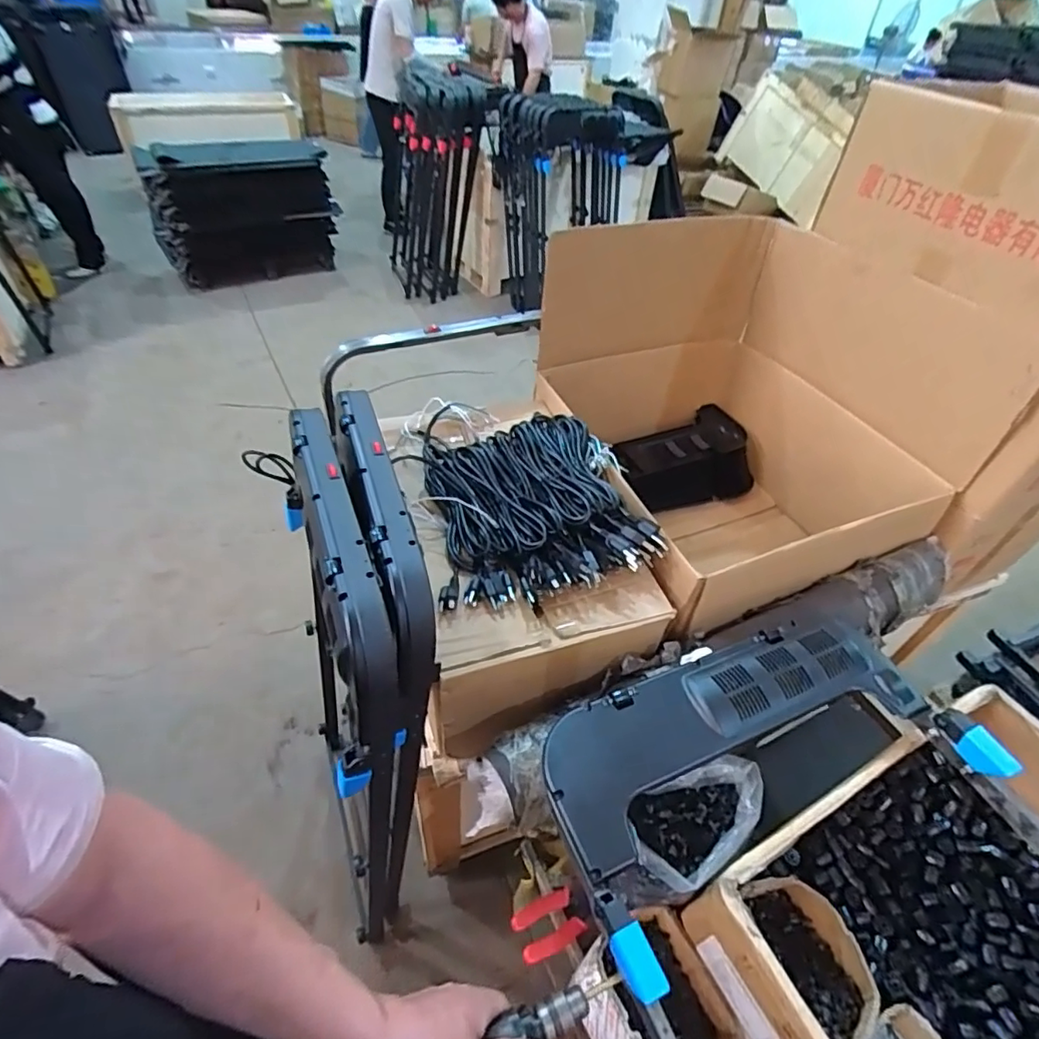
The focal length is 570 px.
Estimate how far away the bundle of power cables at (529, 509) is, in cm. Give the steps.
Opposite edges: (392, 459), (665, 550)
True size ~ 44.4 cm
Size in the image = sqrt((665 - 392)**2 + (550 - 459)**2) = 288 px
Depth = focal length * true size / size in the image = 570 * 44.4 / 288 = 87.9 cm
